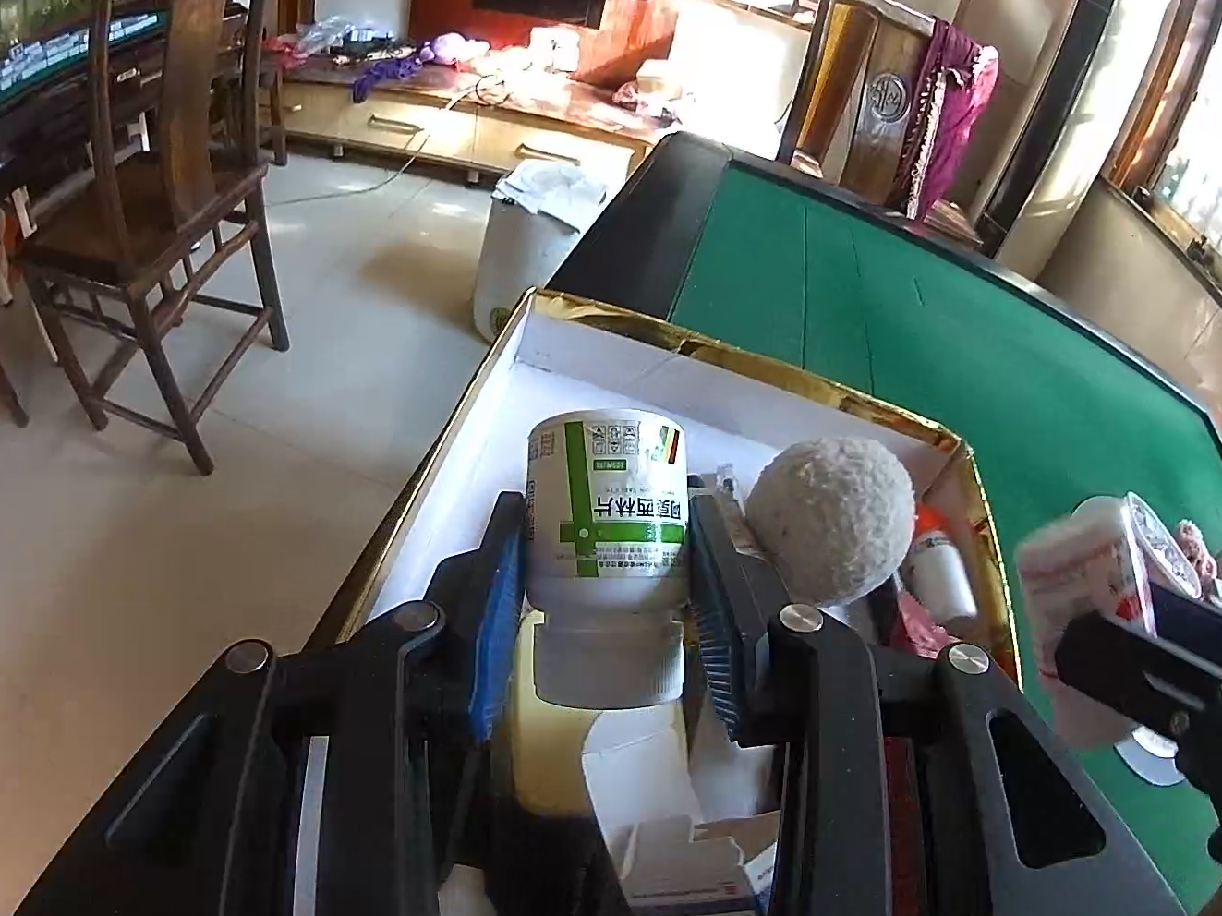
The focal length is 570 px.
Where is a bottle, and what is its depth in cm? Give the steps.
Pixel: (608, 476)
Opposite edges: (527, 559), (686, 559)
Size in the image = 686 − 527 = 159 px
Real size ≈ 2.9 cm
Depth = focal length × real size ÷ size in the image = 570 × 2.9 ÷ 159 = 10.4 cm
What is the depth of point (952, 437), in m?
0.24
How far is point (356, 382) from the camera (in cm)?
121.6
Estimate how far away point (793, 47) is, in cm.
173.4
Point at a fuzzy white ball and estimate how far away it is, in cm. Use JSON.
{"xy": [828, 506], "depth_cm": 17.3}
